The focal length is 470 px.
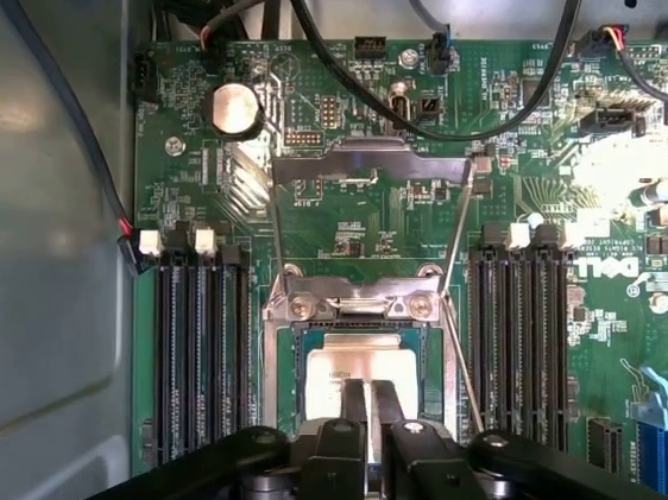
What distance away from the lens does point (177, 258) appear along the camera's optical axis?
6.83 inches

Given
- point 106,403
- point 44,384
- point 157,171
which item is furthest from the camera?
point 157,171

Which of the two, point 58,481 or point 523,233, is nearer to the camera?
point 58,481

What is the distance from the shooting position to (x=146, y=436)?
0.181 meters

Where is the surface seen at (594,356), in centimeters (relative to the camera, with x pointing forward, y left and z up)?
(18.5, -10.5, -4.3)

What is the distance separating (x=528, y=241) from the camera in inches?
6.70

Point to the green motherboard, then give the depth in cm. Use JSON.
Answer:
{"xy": [546, 194], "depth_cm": 18.9}

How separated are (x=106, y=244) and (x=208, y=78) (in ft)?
0.256

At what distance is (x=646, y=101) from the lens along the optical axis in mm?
187

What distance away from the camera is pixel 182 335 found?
182mm

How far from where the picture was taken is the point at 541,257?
176mm

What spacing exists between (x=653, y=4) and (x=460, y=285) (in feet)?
0.506

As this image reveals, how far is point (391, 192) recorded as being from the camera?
7.44 inches

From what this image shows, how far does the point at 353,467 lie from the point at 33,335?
0.314ft

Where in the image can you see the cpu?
(334, 378)

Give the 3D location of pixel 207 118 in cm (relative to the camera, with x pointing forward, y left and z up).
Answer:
(18.6, 5.0, 5.2)

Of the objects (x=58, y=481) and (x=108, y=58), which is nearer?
(x=58, y=481)

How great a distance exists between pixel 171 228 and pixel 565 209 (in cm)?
15.9

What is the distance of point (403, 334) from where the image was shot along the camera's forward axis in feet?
0.595
